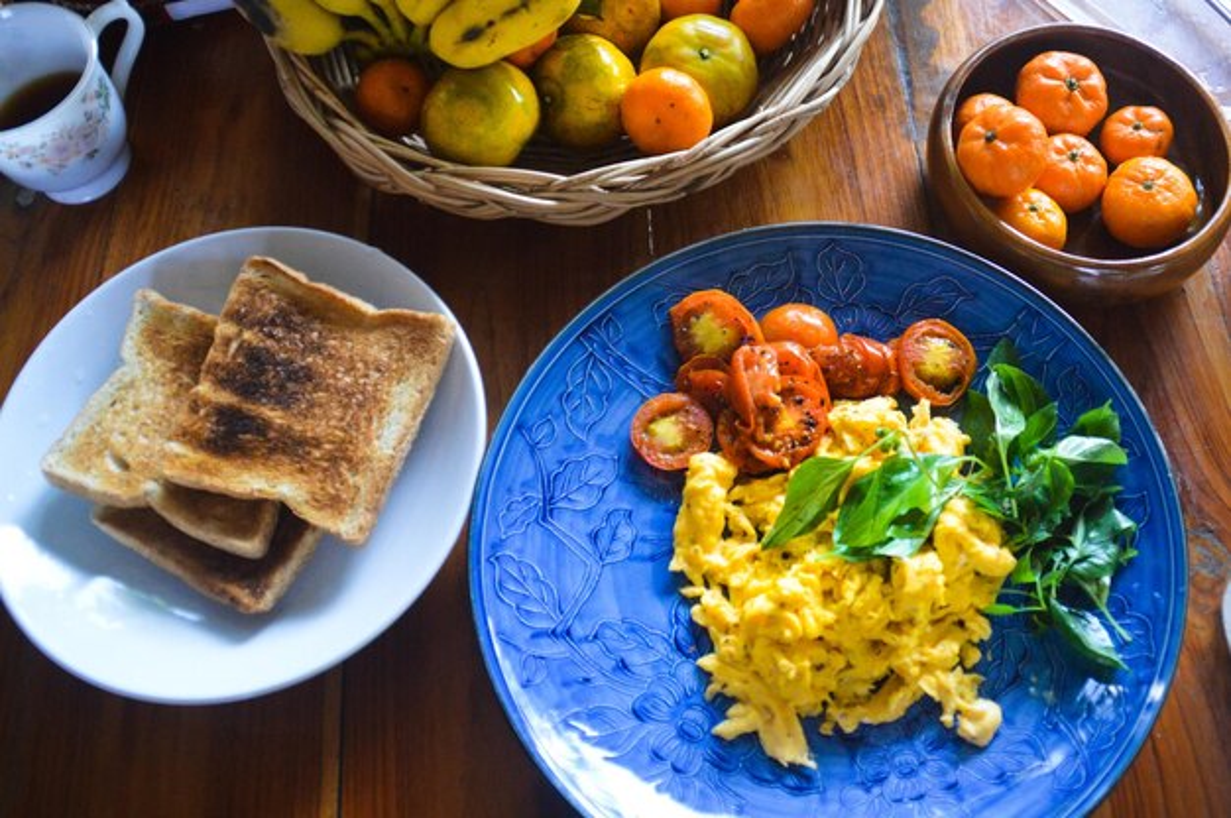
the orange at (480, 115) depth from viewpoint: 65.8 cm
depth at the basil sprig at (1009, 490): 62.8 cm
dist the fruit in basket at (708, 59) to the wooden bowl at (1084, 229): 20.1 cm
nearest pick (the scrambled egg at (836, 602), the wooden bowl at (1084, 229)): The scrambled egg
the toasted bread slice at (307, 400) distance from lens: 65.0 cm
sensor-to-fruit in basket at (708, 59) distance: 69.1 cm
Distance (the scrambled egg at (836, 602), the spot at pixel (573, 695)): 11.5 cm
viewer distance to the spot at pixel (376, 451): 64.0 cm
